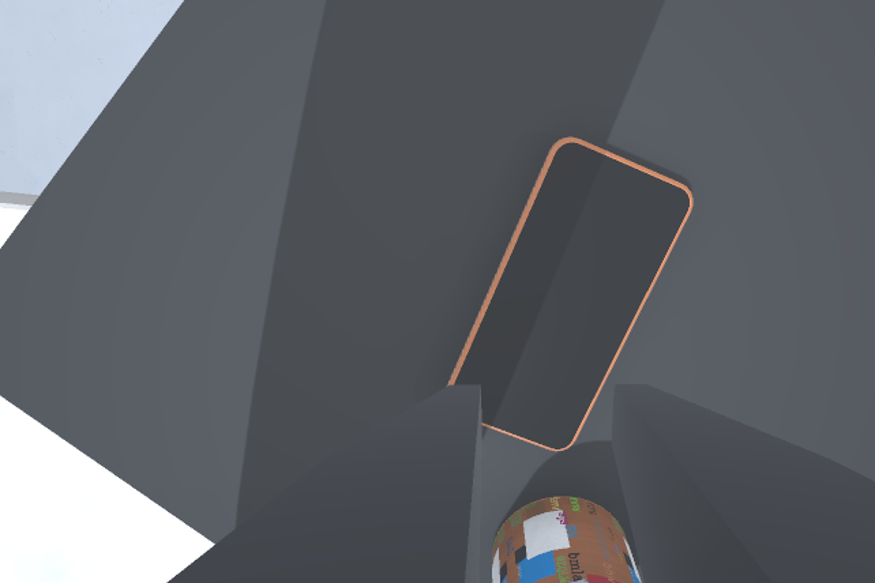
Using the camera on my hand, how far up or down is the can from where I point? Answer: Down by 5.7 in
With respect to the gripper, is the phone at (x=570, y=290) located on the left or on the right? Answer: Right
Does the can sit on the left-hand side of the gripper in this picture? Answer: No
The gripper needs to line up with pixel (x=177, y=394); what side-to-side move does that take? Answer: Left by 6.6 in
For the next grasp on pixel (x=254, y=296), shift left or shift right? Answer: Left
